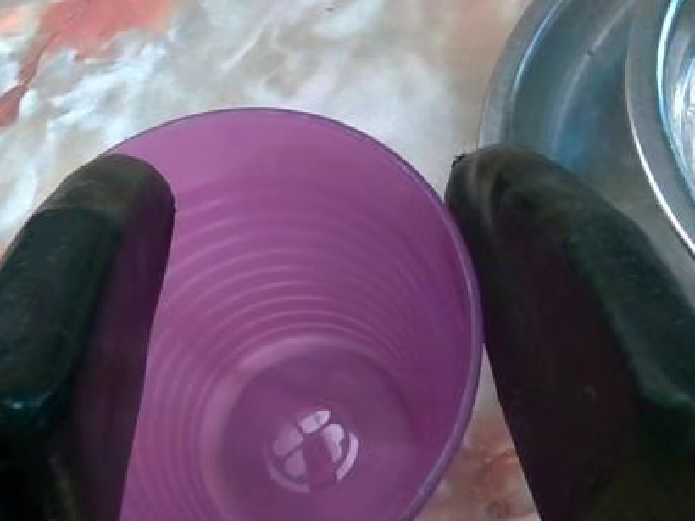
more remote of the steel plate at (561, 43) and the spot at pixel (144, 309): the steel plate at (561, 43)
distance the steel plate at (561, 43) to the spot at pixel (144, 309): 148 mm
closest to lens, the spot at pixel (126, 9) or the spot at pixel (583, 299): the spot at pixel (583, 299)
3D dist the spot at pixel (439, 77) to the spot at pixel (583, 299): 166 mm
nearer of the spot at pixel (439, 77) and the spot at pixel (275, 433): the spot at pixel (275, 433)
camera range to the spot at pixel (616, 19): 188 mm
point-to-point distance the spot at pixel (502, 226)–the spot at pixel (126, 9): 240 mm
